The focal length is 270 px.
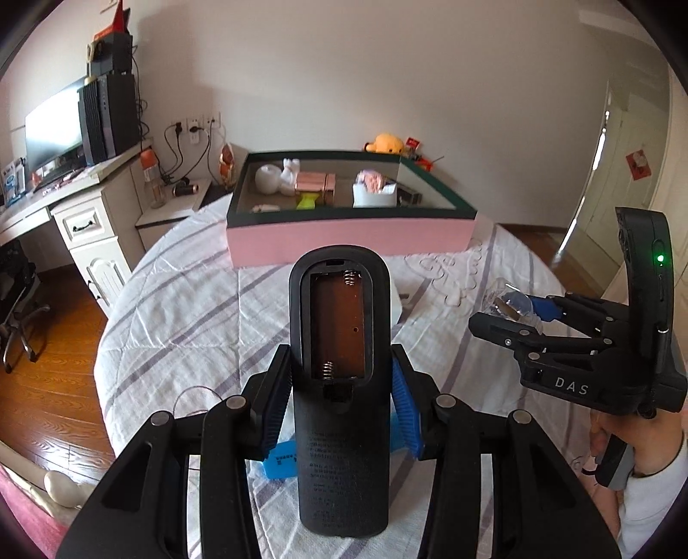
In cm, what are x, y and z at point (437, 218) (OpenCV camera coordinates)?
(10.9, -7.1, 27.0)

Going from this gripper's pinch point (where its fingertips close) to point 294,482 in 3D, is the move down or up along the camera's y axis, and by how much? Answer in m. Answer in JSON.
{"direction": "down", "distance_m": 0.078}

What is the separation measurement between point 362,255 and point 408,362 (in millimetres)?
47

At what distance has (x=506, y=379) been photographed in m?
0.17

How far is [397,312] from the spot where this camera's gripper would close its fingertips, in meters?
0.09

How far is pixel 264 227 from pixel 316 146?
1182 millimetres

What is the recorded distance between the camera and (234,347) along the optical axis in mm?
184

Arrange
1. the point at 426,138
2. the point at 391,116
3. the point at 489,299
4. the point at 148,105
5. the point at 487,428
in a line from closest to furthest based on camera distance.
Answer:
the point at 487,428 → the point at 489,299 → the point at 148,105 → the point at 391,116 → the point at 426,138

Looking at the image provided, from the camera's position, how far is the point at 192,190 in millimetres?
1005

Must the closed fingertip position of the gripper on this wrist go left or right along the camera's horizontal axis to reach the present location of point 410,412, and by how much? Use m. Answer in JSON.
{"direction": "right", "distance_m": 0.023}

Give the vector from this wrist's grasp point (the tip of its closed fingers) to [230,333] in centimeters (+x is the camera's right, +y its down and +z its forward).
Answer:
(-8.4, 0.4, 6.3)

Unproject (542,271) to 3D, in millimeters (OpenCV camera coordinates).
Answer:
(291, -16, 293)

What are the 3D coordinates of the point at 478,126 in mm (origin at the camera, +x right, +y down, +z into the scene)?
(903, -1002, 1305)

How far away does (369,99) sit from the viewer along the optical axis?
1108mm

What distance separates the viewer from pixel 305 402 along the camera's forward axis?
0.10m

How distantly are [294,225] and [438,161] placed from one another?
153.1cm

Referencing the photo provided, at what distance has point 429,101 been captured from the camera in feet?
3.82

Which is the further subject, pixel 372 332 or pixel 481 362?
pixel 481 362

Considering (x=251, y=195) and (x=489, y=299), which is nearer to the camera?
(x=489, y=299)

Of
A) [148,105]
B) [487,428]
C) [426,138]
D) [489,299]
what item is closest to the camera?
[487,428]

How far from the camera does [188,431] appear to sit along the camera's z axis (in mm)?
61

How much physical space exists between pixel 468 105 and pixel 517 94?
509 millimetres

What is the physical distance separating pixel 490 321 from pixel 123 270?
1153 mm

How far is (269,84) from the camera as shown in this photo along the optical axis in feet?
3.11

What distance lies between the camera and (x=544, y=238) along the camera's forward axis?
2084 mm

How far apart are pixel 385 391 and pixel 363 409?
0.01 meters

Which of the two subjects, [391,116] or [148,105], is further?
[391,116]
